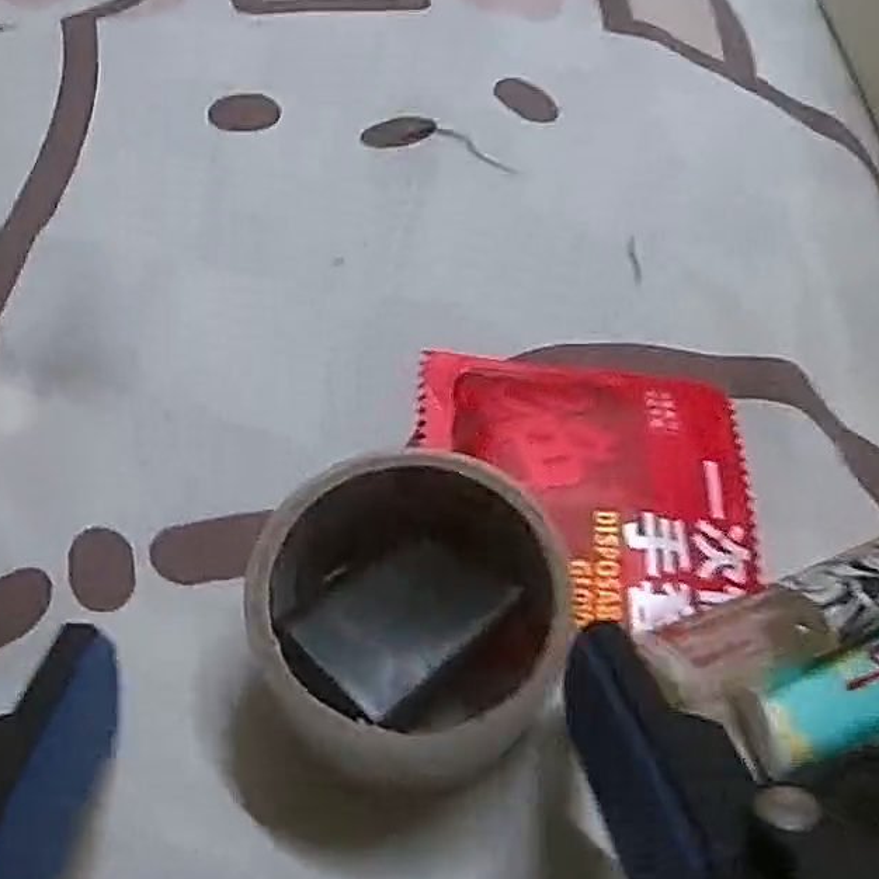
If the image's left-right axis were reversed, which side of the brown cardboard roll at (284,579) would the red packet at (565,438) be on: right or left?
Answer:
left
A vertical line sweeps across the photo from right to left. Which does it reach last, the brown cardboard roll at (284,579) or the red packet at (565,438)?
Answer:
the brown cardboard roll
